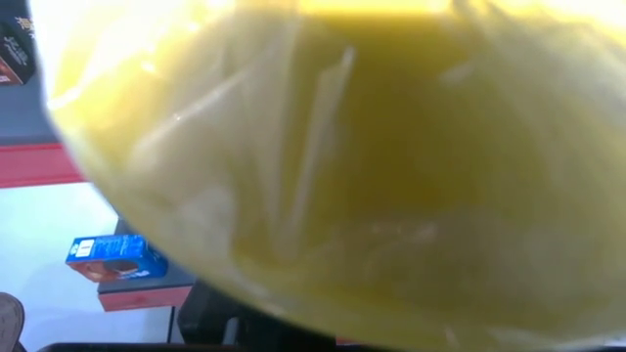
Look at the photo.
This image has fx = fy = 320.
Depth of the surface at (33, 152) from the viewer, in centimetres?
About 27.6 cm.
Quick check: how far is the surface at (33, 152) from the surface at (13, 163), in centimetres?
It comes to 2.5 cm.
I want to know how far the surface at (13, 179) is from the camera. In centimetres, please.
I'd say 28.9 cm.
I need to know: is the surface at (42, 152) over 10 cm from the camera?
Yes.
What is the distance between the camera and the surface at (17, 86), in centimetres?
Somewhere near 32.3 cm.
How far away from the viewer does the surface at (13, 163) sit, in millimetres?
It's roughly 281 mm from the lens.
